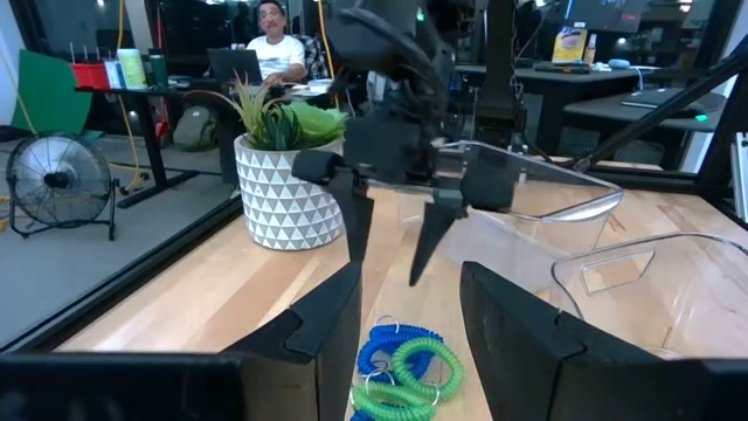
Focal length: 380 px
1. From the gripper camera's point of view, where exactly is the green coil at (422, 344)? Please answer with x, y, z in cm using the axes x right, y down, z forward.
(3.5, 10.2, 29.7)
